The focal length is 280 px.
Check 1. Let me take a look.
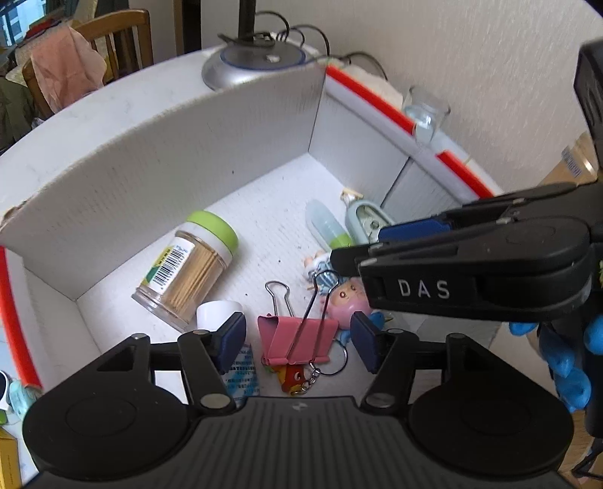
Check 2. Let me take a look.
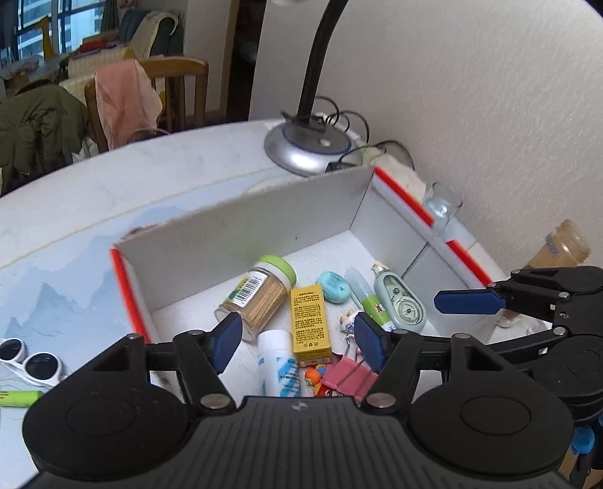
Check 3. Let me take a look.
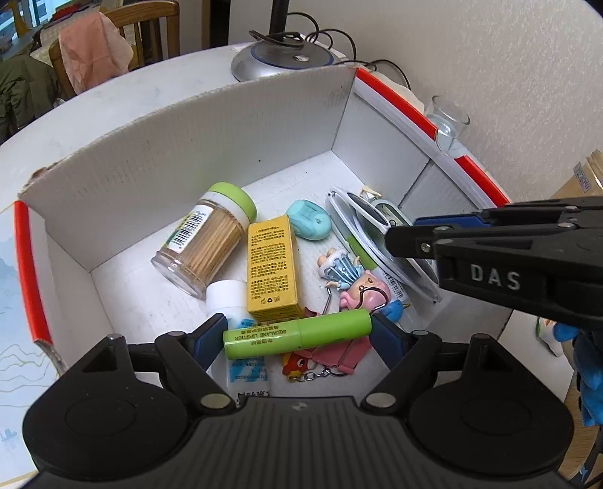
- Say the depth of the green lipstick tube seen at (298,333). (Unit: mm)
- ~136 millimeters
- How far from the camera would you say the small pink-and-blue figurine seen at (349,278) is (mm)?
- ~208 millimeters
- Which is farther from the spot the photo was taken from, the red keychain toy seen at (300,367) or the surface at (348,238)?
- the surface at (348,238)
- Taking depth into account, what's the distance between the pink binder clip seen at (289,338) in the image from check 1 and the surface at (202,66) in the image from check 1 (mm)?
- ~427 millimeters
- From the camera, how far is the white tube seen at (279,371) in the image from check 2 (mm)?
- ~215 millimeters
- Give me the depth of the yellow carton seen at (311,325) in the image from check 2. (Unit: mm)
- ~240 millimeters
